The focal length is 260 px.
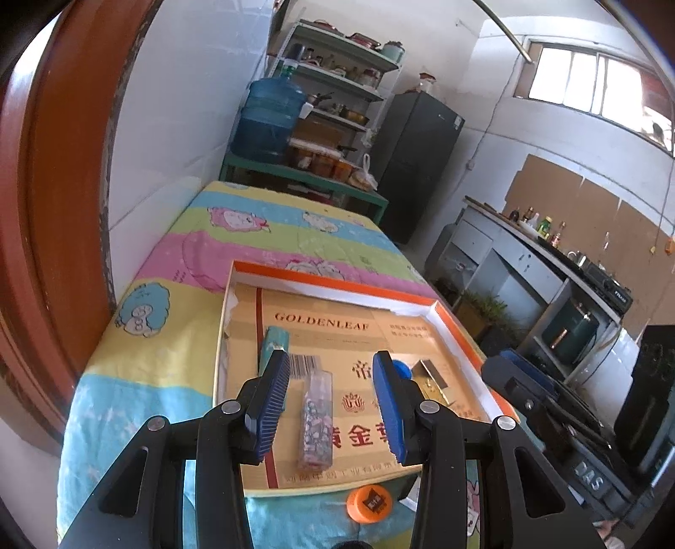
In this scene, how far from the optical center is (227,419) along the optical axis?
6.8 centimetres

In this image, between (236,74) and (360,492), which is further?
(236,74)

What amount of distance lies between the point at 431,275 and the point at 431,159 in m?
1.144

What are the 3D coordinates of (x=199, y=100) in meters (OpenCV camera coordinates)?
(-0.209, -0.296, 0.288)

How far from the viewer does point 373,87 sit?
188.8cm

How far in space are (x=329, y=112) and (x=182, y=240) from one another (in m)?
2.129

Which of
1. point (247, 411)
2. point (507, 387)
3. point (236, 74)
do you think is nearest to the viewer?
point (247, 411)

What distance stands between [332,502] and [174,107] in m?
0.407

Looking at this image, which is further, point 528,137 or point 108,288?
point 528,137

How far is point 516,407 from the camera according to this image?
0.361 ft

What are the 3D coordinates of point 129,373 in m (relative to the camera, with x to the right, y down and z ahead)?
(-0.156, 0.064, 0.147)

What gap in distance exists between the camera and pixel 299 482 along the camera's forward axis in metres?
0.139

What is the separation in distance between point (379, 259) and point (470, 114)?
261.3 centimetres

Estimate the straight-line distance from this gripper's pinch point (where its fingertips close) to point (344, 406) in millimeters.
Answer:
101

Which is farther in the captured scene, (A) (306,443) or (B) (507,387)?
(A) (306,443)

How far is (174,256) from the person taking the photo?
0.940ft

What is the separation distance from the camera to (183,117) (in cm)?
25.5

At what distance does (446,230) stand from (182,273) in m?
1.970

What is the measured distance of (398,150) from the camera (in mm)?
1951

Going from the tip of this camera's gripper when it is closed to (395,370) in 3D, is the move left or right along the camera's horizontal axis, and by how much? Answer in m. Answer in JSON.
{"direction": "right", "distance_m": 0.025}

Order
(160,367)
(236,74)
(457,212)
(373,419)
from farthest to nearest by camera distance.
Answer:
(457,212) > (236,74) > (373,419) > (160,367)

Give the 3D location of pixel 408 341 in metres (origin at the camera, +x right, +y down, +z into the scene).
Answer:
(0.098, 0.067, 0.322)

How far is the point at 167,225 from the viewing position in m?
0.338

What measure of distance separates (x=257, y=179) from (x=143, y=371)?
5.975ft

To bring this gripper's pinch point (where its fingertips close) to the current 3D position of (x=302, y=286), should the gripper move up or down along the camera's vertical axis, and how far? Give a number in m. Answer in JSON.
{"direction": "up", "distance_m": 0.038}

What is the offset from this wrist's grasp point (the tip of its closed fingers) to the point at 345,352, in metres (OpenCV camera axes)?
(0.013, 0.030, 0.130)

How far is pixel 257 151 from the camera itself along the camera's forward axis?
39.18 inches
